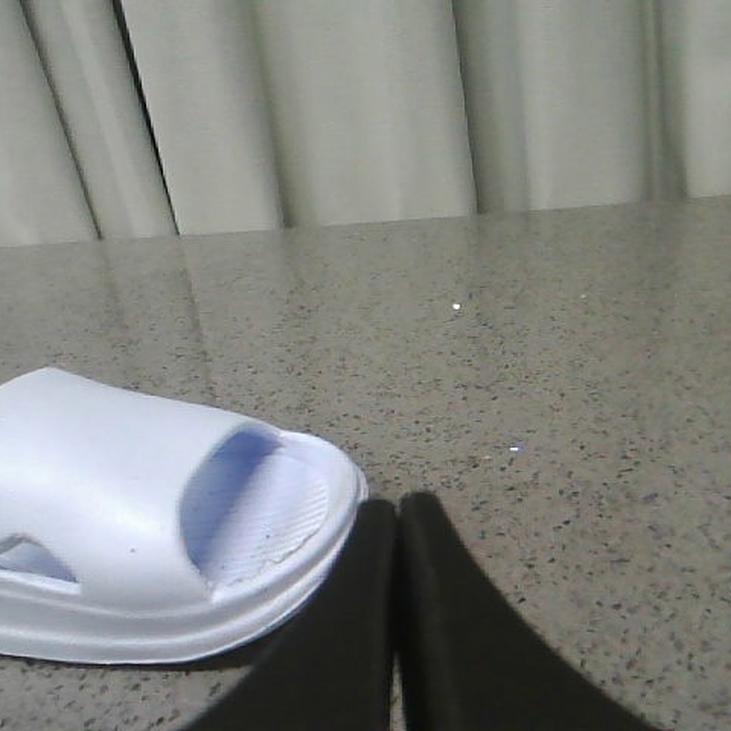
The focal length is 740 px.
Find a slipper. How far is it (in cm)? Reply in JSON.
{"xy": [107, 533], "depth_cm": 21.0}
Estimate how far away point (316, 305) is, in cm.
46.6
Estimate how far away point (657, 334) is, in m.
0.373
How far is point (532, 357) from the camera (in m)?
0.365
